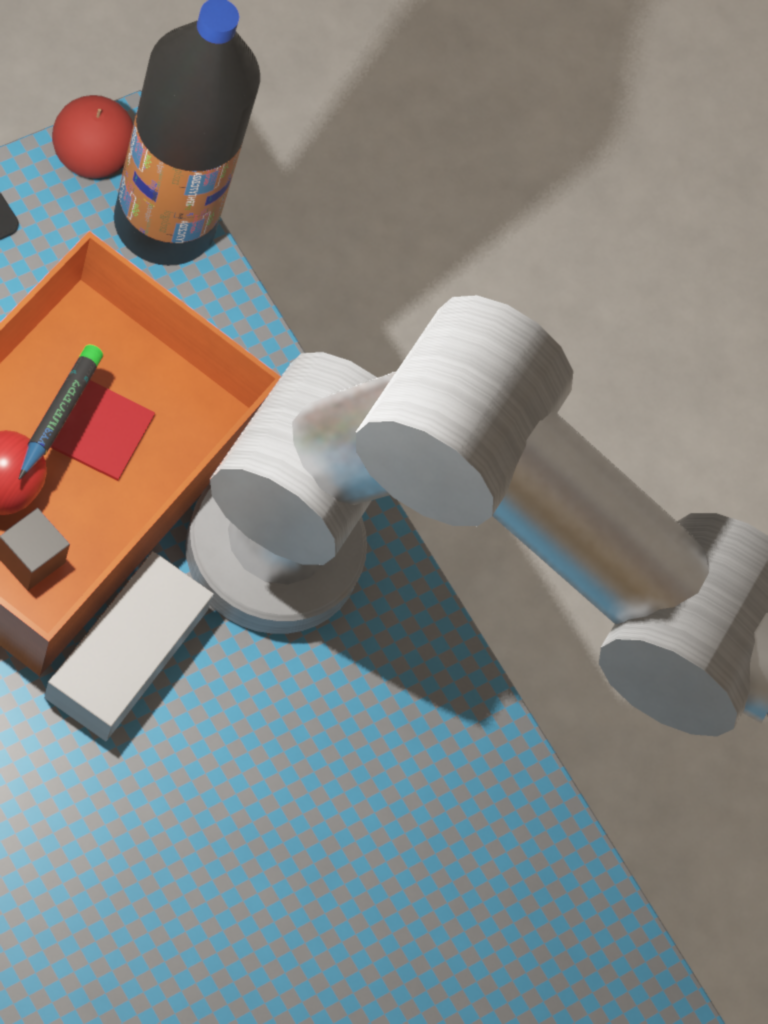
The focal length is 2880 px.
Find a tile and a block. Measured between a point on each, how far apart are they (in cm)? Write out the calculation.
Tile: pixel (103, 430), depth ≈ 234.0 cm
Block: pixel (33, 549), depth ≈ 224.7 cm
Gap across the image ≈ 10.6 cm
Depth gap = 234.0 - 224.7 = 9.3 cm
Straight-line distance = √(gap across the image² + depth gap²) = √(10.6² + 9.3²) = 14.1 cm
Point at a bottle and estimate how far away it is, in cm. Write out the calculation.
Location: (186, 137)
Edges: (135, 118), (241, 144)
Size in the image = √((241 - 135)² + (144 - 118)²) = 109 px
Actual size ≈ 8.6 cm
Distance = focal length × actual size / size in the image = 2880 × 8.6 / 109 = 227.2 cm
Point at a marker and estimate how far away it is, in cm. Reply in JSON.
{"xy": [61, 406], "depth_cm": 226.7}
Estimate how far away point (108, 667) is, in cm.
222.7
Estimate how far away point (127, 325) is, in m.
2.39
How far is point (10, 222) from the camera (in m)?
2.40
